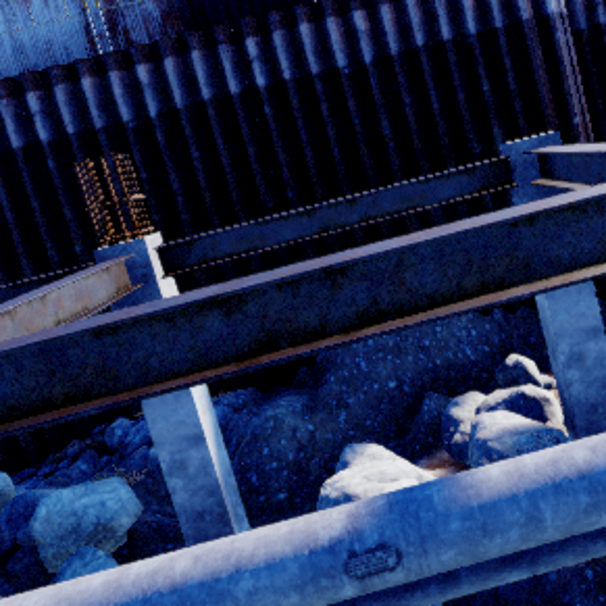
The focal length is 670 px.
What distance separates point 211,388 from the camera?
13.4 metres

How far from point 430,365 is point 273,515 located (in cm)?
375

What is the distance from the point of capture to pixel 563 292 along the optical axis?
7.73 meters

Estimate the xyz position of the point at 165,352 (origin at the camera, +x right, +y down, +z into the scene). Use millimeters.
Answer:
(-611, 211, 3304)

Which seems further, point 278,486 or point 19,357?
point 278,486

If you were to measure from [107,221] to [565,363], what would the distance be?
5.71 metres

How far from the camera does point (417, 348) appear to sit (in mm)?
12232

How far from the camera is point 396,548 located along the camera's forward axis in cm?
532

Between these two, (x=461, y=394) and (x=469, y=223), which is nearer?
(x=469, y=223)

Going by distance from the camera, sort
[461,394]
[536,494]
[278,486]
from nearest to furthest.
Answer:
[536,494]
[278,486]
[461,394]

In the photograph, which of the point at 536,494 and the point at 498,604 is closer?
the point at 536,494

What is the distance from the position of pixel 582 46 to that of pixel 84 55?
11.5m

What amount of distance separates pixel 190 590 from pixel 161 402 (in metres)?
3.17

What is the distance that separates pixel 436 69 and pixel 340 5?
2105 mm

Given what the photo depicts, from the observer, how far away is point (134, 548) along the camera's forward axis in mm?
10060

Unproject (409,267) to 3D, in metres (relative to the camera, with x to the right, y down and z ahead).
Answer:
(0.52, -0.18, 3.11)

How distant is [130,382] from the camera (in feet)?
11.0

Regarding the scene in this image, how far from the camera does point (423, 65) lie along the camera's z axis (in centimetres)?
1165

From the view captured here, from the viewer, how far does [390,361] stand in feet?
39.9

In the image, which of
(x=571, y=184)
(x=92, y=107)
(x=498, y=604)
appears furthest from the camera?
(x=92, y=107)

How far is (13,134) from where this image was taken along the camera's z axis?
12.6 metres

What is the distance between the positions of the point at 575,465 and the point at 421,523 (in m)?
1.30

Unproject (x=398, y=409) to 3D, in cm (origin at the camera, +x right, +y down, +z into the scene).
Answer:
(173, 178, 1164)
